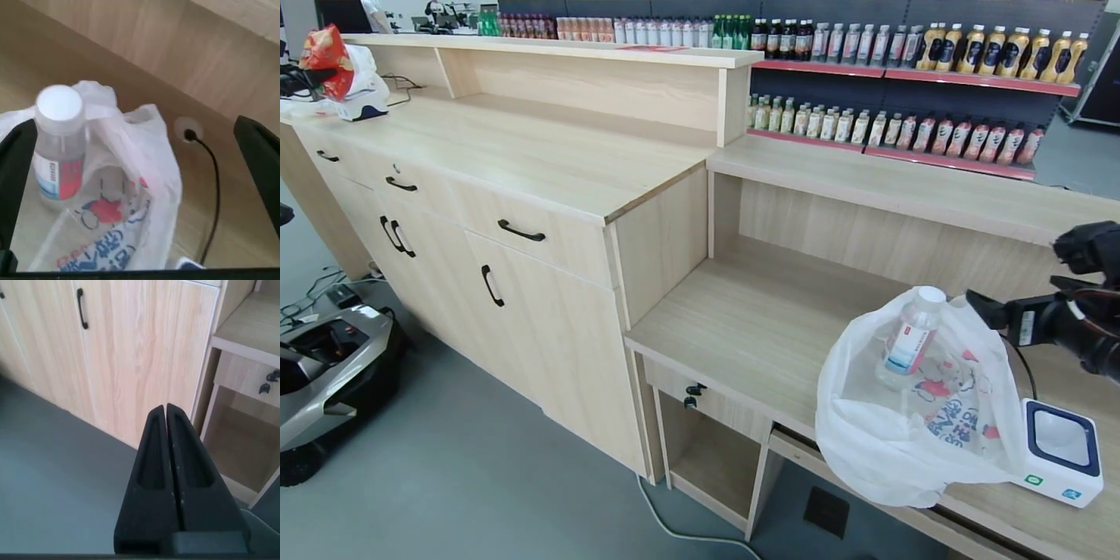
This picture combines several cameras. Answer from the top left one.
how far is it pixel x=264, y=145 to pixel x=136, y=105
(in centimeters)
36.6 centimeters
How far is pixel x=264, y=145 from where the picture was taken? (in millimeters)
103 millimeters
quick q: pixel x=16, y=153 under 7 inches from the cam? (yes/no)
Yes
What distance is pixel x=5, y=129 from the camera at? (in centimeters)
25.1 centimeters
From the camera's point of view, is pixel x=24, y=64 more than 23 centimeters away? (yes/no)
Yes
